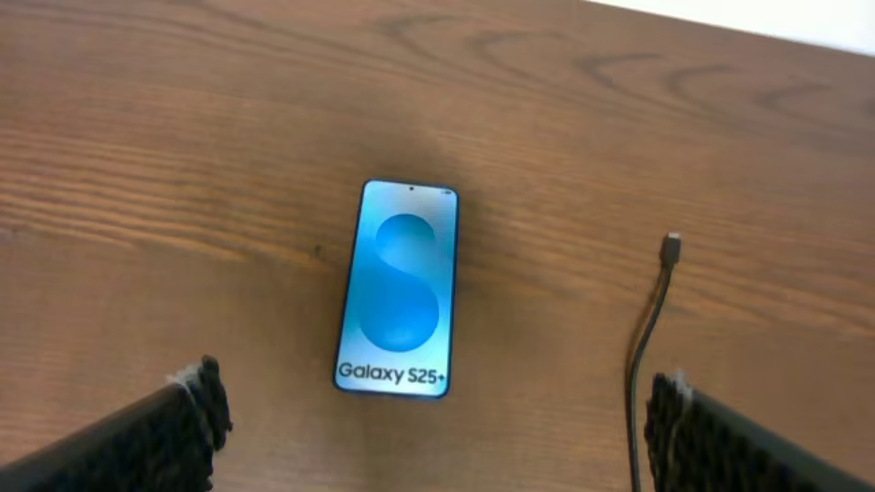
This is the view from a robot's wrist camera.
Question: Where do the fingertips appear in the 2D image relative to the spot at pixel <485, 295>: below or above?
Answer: The fingertips appear below the spot at pixel <485, 295> in the 2D image.

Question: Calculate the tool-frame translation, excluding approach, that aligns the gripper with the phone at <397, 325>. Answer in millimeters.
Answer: The gripper should go 29 millimeters to the left and 107 millimeters down.

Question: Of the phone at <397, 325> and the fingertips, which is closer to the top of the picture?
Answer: The phone at <397, 325> is closer to the top edge than the fingertips.

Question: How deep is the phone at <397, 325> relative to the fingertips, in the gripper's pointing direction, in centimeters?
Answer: 17.4 centimeters or so.

